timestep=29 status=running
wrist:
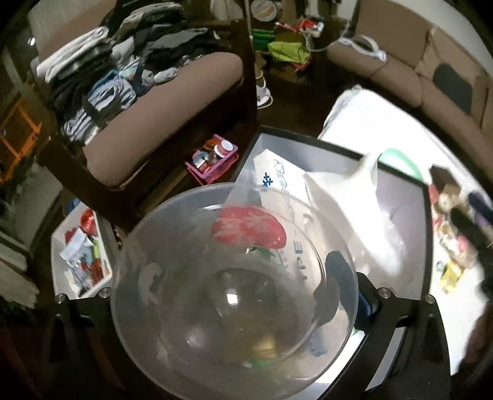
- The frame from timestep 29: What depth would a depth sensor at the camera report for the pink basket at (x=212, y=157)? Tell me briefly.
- The pink basket at (x=212, y=157) sits 78.1 centimeters from the camera.
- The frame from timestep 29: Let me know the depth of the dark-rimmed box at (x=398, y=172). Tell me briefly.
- The camera is separated from the dark-rimmed box at (x=398, y=172) by 21.1 centimeters.
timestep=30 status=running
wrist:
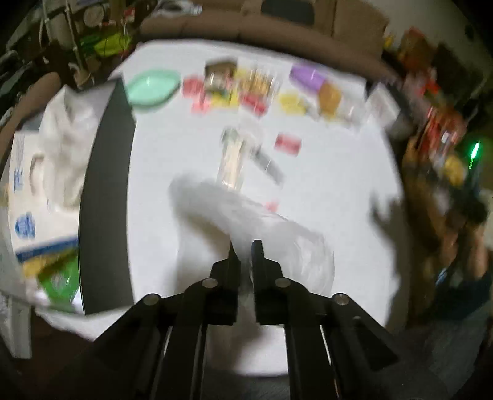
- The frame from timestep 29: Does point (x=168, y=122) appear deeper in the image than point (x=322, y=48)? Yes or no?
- no
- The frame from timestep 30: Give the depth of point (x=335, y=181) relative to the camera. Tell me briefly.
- The distance between the lens and point (x=335, y=181) is 33.0 centimeters.
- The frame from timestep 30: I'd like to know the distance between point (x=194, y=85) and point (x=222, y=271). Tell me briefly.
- Going straight from point (x=194, y=85) to point (x=222, y=271) covers 40.4 centimeters.
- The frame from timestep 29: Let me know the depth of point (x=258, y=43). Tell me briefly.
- Seen from the camera, point (x=258, y=43) lies at a depth of 110.7 centimeters.
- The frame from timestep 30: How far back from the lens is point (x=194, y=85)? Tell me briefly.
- In camera coordinates, point (x=194, y=85) has a depth of 35.6 centimeters.
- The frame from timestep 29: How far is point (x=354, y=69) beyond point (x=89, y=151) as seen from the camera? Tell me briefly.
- How much farther point (x=354, y=69) is than point (x=89, y=151) from the camera: 31.5 centimeters.
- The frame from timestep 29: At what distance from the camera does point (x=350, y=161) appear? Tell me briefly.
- The distance from the camera to point (x=350, y=161) is 24.0 centimeters.
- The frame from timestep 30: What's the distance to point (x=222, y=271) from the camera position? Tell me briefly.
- Point (x=222, y=271) appears at a camera distance of 9.0 centimeters.
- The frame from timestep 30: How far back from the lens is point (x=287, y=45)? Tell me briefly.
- Point (x=287, y=45) lies at roughly 79.7 centimeters from the camera.
